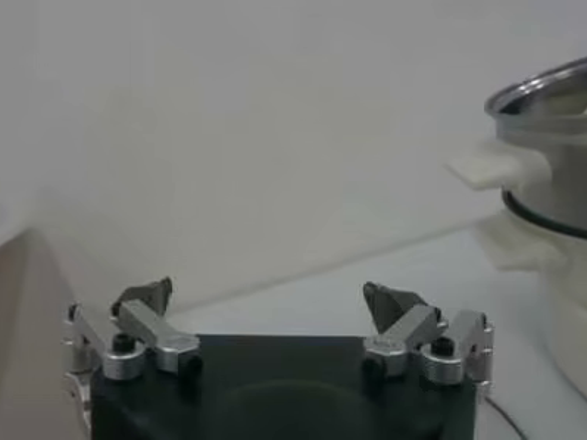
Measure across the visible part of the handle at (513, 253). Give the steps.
Real size ≈ 3.2 cm
Edges: (503, 269), (530, 231)
Size in pixels = √((530 − 503)² + (269 − 231)²) = 47 px
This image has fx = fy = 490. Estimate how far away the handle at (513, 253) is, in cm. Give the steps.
Depth = focal length × real size / size in pixels = 490 × 3.2 / 47 = 33.4 cm
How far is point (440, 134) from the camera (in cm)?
64.1
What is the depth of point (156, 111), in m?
0.652
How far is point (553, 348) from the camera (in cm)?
35.4
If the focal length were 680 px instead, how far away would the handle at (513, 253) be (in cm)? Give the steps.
Depth = focal length × real size / size in pixels = 680 × 3.2 / 47 = 46.3 cm
